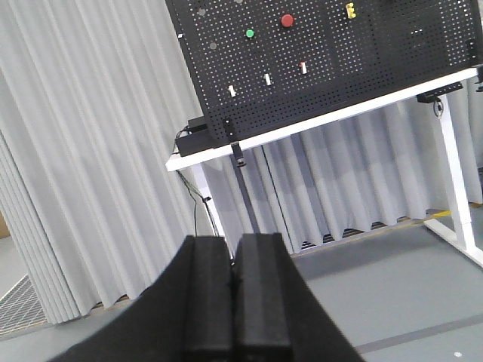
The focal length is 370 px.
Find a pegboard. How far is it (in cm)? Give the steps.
Pixel: (400, 44)
Edge pixels: (190, 73), (452, 73)
Size in pixels = 452 - 190 = 262 px
Physical size ≈ 88.3 cm
Depth = focal length · physical size / size in pixels = 370 · 88.3 / 262 = 124.7 cm
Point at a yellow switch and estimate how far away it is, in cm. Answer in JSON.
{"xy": [349, 14], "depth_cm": 121.0}
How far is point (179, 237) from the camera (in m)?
2.077
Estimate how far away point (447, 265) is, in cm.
161.8
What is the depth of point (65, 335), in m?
2.003
